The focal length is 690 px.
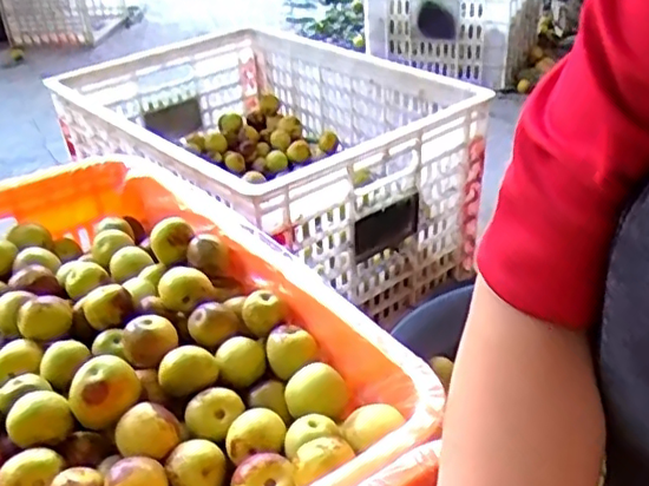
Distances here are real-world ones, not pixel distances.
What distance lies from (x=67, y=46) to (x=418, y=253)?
177.2cm

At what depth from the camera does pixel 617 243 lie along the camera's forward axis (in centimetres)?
28.8

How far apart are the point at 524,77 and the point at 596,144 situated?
1.46m

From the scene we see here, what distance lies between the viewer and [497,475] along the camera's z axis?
322 millimetres

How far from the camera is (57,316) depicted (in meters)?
0.56

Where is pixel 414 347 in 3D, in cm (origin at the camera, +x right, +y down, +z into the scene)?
(9.2, 10.6, 69.8)

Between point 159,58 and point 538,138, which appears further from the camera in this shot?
point 159,58

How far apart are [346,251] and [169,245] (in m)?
0.24

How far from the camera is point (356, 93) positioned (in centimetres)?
104.6

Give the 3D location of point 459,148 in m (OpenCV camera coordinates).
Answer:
(0.169, -0.119, 0.861)

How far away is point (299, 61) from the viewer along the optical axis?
1.13 meters

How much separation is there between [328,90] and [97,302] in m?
0.66

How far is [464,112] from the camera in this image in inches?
32.94

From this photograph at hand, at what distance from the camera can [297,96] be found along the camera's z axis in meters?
1.14

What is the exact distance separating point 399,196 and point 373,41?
3.116 feet

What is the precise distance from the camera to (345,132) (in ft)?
3.56

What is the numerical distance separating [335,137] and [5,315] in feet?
2.06

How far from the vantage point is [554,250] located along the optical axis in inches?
11.96

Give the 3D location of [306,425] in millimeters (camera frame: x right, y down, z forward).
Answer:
(-12, 120, 453)

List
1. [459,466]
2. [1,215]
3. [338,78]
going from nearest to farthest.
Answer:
[459,466] → [1,215] → [338,78]

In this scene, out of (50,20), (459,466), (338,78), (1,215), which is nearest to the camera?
(459,466)

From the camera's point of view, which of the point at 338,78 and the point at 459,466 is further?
the point at 338,78

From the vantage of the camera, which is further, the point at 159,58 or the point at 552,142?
the point at 159,58
